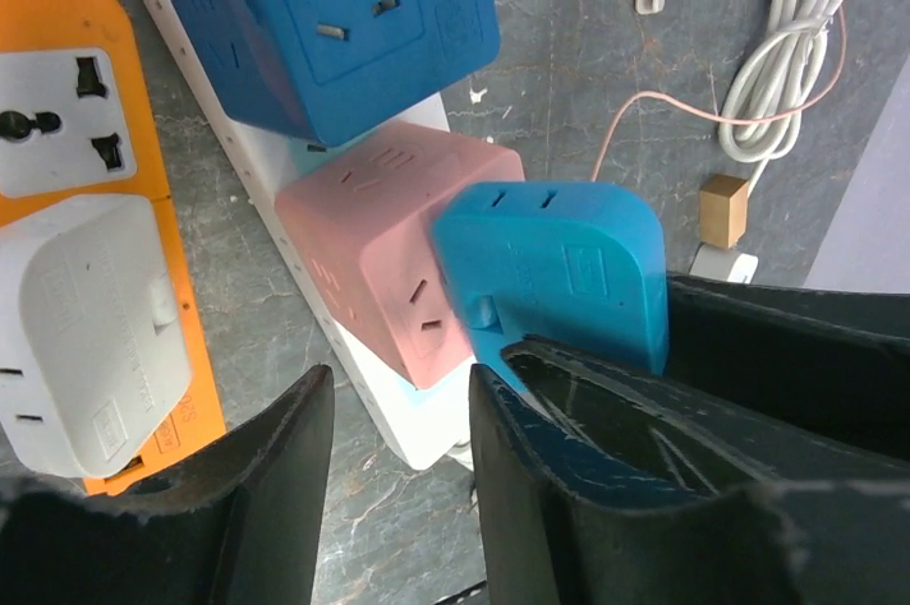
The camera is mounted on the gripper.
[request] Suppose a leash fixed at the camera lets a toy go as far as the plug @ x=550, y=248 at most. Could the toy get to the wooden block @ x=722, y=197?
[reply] no
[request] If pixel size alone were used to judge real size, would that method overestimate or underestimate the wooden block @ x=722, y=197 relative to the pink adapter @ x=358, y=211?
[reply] underestimate
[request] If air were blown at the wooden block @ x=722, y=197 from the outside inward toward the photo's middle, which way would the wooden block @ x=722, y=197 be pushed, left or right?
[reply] left
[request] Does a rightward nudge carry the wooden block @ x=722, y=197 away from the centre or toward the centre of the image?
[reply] away from the centre
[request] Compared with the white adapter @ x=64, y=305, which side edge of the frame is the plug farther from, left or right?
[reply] left
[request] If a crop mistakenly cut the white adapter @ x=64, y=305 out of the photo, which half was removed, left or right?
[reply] left
